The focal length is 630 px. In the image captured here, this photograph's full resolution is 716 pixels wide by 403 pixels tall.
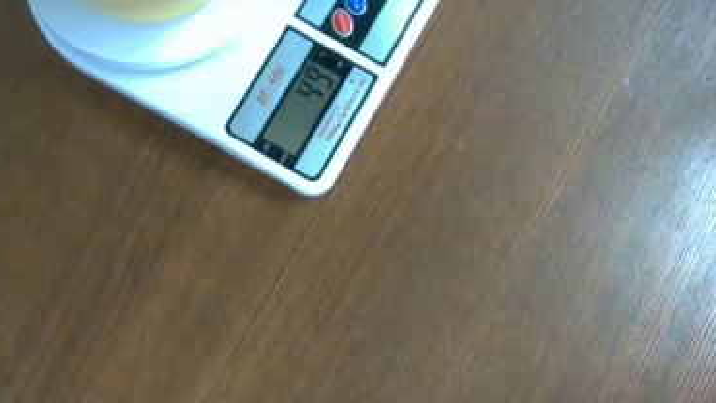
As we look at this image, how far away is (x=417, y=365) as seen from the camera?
1.049 ft

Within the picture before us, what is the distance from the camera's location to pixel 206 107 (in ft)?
1.060

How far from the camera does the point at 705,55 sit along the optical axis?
1.211 ft

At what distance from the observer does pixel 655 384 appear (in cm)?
32.4

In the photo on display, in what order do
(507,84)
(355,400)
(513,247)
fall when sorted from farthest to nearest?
(507,84), (513,247), (355,400)

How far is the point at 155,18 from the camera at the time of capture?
11.74 inches

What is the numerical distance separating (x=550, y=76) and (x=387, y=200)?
11.5 centimetres

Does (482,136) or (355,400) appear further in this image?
(482,136)

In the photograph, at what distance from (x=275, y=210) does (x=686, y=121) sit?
0.742ft

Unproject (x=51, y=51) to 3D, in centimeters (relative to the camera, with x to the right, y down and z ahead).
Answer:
(-18.0, -8.8, 35.3)

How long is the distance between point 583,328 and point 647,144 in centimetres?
10.6

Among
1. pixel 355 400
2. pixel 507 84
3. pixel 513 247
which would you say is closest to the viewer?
pixel 355 400

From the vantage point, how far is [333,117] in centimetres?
33.2

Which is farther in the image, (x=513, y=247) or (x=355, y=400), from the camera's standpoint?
(x=513, y=247)

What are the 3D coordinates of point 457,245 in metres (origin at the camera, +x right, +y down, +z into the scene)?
(0.051, 0.023, 0.336)

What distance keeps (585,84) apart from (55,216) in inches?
11.82

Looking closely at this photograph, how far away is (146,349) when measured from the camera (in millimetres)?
314

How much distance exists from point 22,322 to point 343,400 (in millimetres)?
175

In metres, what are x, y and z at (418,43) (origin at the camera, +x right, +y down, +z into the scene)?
(0.033, -0.088, 0.363)

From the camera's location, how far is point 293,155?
32.5 centimetres

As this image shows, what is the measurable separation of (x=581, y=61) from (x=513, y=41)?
0.125 ft

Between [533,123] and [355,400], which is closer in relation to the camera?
[355,400]

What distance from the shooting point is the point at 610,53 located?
36.7 centimetres
